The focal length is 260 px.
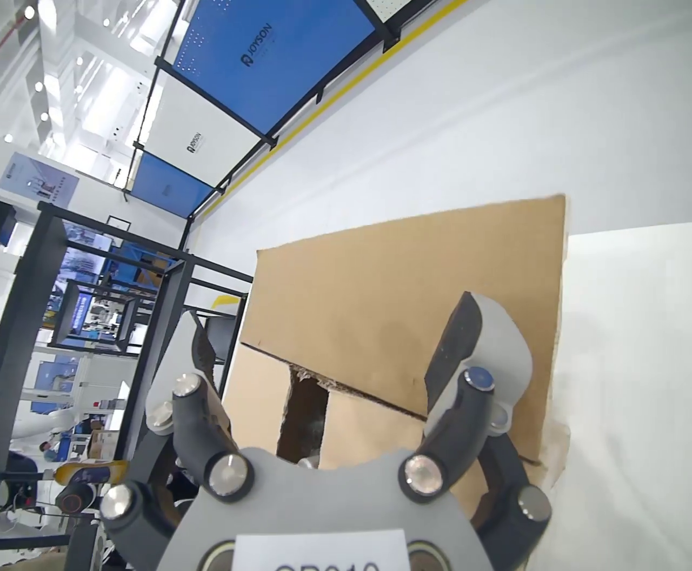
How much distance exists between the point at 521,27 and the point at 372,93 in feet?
2.993

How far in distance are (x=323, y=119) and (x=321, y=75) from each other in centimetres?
33.2

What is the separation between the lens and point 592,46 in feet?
2.529

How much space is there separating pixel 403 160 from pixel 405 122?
0.259 metres

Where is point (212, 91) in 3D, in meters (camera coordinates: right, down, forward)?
(-1.166, -1.851, 2.291)

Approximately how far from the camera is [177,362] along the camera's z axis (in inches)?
3.54

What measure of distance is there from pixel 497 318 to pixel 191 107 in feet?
10.852

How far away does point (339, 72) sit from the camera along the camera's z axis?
1.926 meters

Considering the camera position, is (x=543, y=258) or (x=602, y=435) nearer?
(x=543, y=258)

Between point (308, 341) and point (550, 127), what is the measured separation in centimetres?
116.1

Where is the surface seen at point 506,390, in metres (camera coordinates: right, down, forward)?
(0.049, 0.029, 0.075)

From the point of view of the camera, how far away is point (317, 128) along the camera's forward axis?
6.999 feet

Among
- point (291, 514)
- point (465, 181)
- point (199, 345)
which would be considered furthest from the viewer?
point (465, 181)

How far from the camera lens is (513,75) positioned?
978 mm

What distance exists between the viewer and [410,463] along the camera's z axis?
0.057 metres

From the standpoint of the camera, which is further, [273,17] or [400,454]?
[273,17]

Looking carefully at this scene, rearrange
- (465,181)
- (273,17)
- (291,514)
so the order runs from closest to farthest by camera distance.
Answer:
(291,514), (465,181), (273,17)

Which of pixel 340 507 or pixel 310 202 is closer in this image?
pixel 340 507

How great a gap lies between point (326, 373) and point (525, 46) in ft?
5.101

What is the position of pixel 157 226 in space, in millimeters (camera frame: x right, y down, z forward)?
(-2600, -914, 3683)

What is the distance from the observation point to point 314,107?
228.9 centimetres

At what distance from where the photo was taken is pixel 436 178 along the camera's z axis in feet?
3.739

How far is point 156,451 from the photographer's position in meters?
0.072
